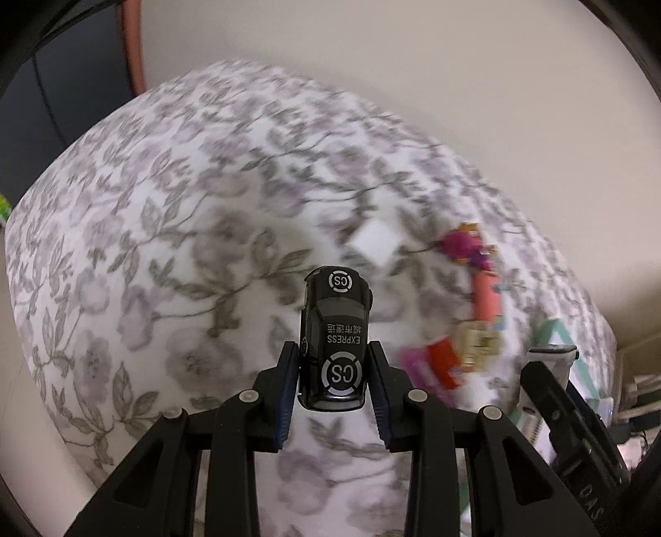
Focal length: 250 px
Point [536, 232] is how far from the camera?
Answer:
About 34.7 centimetres from the camera.
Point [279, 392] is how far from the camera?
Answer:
About 8.2 centimetres from the camera.
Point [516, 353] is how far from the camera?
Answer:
About 24.6 centimetres from the camera.
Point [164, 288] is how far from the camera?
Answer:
About 20.4 centimetres from the camera.
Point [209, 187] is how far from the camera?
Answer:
About 25.5 centimetres from the camera.
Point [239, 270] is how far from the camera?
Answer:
About 22.5 centimetres from the camera.
